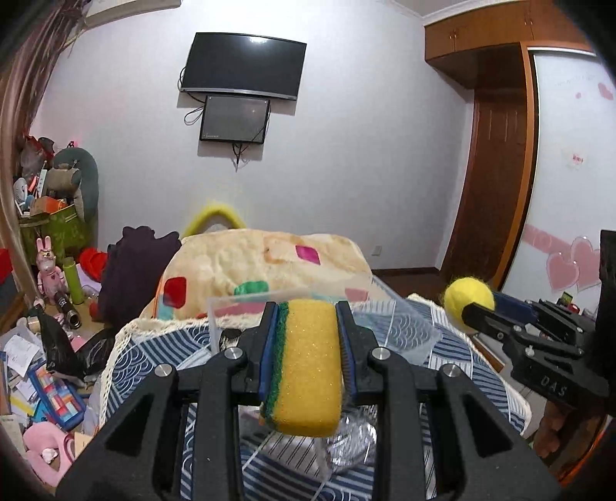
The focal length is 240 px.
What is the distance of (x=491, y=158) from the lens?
1.536 meters

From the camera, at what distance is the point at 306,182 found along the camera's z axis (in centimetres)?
154.7

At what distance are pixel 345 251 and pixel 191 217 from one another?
1.051 metres

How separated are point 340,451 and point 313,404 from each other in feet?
0.502

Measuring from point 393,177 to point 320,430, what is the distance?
1.892 m

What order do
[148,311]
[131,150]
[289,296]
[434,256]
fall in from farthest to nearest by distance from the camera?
[434,256] → [131,150] → [148,311] → [289,296]

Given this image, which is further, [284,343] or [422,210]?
[422,210]

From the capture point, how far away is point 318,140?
1.451 meters

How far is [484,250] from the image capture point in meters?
1.675

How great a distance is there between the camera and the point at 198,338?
0.977 ft

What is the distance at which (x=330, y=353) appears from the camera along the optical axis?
8.8 centimetres

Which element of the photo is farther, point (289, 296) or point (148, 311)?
point (148, 311)

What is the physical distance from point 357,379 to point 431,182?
86.12 inches

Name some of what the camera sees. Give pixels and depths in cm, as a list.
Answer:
- yellow felt ball (464, 299): 14.9 cm
- bed (454, 355): 28.0 cm
- yellow-green sponge (304, 366): 8.2 cm

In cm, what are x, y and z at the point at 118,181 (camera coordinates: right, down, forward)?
(-124.0, -44.1, 112.2)

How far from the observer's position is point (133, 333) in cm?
27.3

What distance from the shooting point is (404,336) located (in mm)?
327

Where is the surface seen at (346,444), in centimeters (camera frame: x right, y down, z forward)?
(3.4, 17.6, 15.8)
